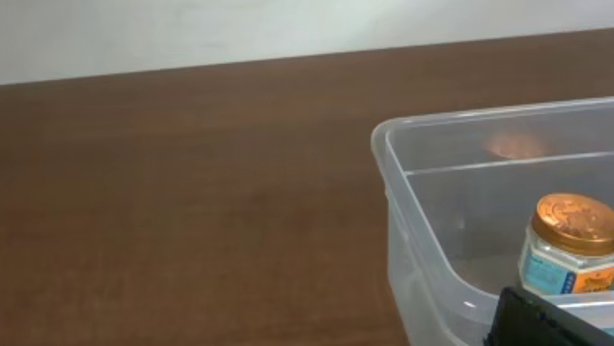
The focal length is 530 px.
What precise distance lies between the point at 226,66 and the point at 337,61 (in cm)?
12.7

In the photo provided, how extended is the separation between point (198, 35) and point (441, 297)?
47.2 cm

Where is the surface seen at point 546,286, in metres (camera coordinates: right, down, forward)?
(0.124, 0.059, 0.301)

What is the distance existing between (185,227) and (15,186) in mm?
167

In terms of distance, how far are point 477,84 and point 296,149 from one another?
209 mm

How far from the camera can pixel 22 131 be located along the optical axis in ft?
1.630

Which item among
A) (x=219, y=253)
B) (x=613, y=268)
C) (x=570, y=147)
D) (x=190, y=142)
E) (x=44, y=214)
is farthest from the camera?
(x=190, y=142)

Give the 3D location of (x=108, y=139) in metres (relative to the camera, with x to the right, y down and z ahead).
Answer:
(-0.187, -0.031, 0.480)

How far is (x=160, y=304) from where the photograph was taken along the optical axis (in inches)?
12.51

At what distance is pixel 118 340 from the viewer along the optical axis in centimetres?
29.7

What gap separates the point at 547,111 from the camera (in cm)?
29.5

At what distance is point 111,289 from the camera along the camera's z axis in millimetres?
328

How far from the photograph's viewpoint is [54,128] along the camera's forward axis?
501mm

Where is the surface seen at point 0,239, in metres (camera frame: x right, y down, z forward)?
(-0.225, 0.049, 0.368)

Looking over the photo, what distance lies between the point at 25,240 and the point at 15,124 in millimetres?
196

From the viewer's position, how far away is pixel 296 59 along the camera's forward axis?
613 millimetres

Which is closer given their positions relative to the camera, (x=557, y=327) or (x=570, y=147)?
(x=557, y=327)

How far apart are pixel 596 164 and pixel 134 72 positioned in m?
0.476

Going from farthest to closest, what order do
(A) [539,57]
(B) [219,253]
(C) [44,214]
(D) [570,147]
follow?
(A) [539,57], (C) [44,214], (B) [219,253], (D) [570,147]

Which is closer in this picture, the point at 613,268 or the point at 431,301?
the point at 431,301

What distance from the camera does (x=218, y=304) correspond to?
1.042ft

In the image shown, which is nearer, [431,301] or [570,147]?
[431,301]

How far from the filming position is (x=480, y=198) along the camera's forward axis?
1.055 feet
